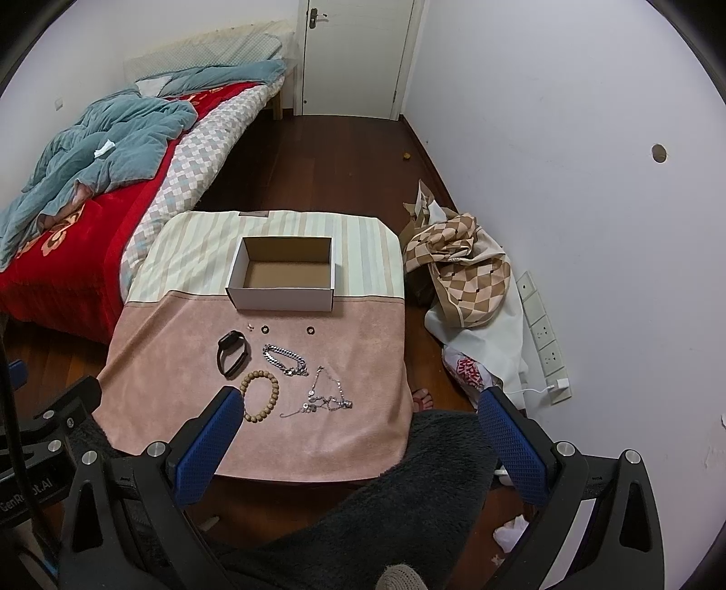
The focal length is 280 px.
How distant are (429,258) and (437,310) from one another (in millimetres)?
205

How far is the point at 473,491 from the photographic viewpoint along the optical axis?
0.275 meters

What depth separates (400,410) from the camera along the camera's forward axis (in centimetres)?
44.0

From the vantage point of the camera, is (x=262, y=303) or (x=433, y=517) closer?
(x=433, y=517)

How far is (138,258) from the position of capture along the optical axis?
19.53 inches

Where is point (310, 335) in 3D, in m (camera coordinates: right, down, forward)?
(-0.087, 0.047, 0.474)

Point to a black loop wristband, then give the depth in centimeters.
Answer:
(233, 352), 43.8 centimeters

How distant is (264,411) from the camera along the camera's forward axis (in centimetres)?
38.9

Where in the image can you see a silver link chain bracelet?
(284, 359)

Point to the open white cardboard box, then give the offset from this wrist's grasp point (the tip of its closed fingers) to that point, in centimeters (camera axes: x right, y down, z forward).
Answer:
[283, 297], offset (-13.0, -5.5, 32.5)

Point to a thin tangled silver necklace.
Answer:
(323, 395)

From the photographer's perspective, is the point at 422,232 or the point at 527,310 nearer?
the point at 527,310

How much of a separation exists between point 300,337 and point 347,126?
2103 millimetres

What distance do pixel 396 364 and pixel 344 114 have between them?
7.975 ft

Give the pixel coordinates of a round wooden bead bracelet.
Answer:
[259,395]

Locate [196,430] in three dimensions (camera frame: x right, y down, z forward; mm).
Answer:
(-55, 41, 75)

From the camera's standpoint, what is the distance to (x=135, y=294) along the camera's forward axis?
0.453m

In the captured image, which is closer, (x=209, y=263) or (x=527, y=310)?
(x=209, y=263)

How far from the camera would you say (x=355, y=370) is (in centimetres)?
45.3

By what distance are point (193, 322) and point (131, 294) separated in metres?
0.194

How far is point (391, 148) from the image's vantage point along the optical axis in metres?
1.780

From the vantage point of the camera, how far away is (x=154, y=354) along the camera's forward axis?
40.7 cm
